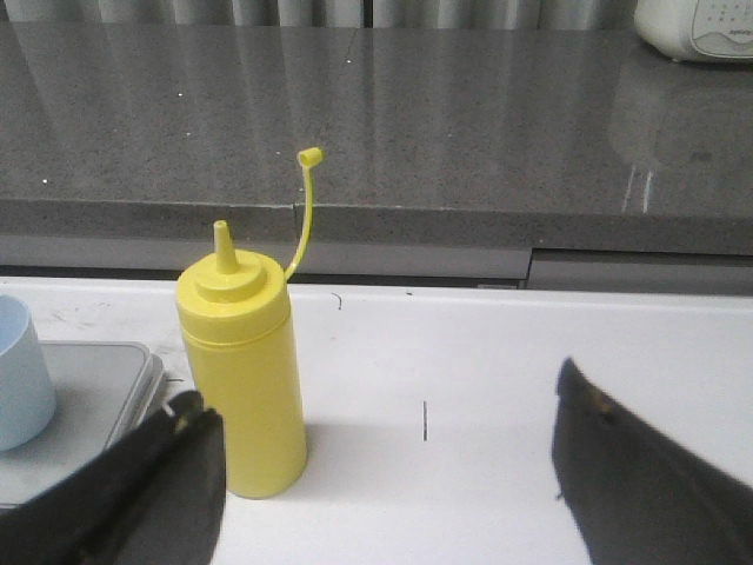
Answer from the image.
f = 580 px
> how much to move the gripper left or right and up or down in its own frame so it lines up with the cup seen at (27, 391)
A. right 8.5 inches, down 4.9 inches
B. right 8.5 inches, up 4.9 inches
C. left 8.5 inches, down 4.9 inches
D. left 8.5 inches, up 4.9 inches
C.
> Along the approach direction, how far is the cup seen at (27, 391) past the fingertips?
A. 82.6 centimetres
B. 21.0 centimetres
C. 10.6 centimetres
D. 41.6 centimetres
B.
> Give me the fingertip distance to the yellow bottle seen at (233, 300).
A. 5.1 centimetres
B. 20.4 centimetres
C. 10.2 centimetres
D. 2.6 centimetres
B.
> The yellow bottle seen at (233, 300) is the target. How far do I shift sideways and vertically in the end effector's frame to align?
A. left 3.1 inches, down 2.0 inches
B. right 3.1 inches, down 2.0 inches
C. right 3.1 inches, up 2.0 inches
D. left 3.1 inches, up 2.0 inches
A.
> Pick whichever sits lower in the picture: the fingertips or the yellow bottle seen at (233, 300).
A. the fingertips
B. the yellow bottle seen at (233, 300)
A.
